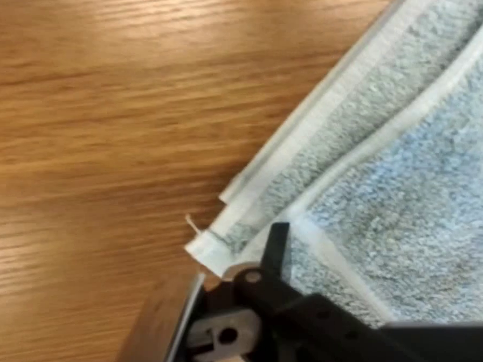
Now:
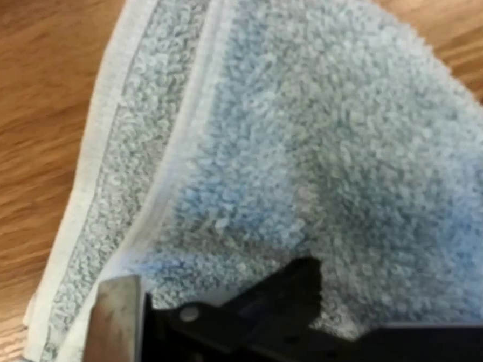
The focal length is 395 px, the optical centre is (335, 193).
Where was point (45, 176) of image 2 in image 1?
[124, 119]
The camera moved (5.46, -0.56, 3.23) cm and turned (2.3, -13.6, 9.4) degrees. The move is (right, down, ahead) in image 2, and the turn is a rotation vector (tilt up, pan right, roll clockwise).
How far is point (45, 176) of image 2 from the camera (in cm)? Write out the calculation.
Match in image 1: (124, 119)
Lens distortion: small
Without the rotation = (124, 119) rotated by (-2.3, 13.6, -9.4) degrees = (226, 166)
Shift in x = 226 - 45 = 181 px
Pixels from centre = 226 - 335 = -109 px
Depth = (focal length * move right - pixels from centre * move ahead) / shift = (395 * 5.46 - (-109) * 3.23) / 181 = (2156.7 - (-352.07)) / 181 = 2508.77 / 181 = 13.9 cm
